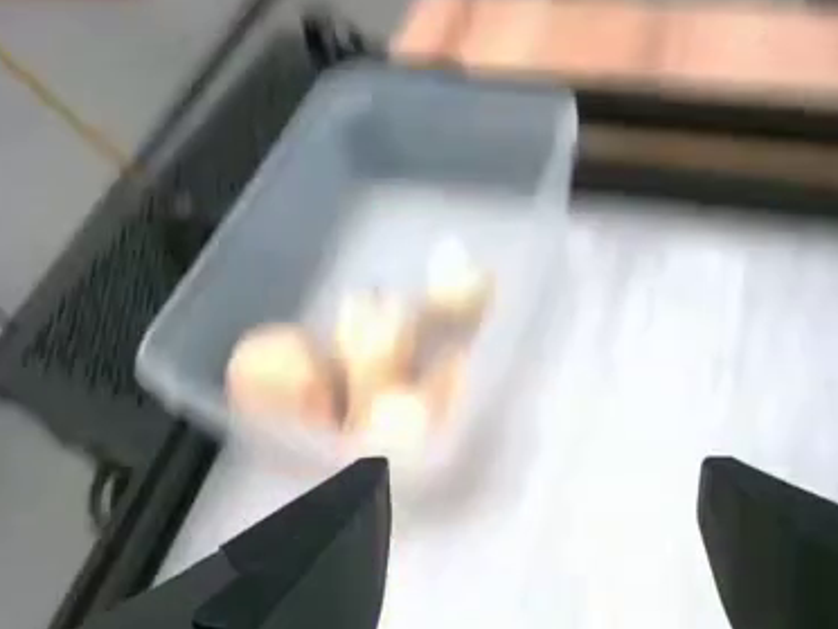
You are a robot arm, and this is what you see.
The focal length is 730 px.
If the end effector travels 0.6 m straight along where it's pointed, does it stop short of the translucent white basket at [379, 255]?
no

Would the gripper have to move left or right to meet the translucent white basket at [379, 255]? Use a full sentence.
The lateral correction needed for the translucent white basket at [379, 255] is to the left.

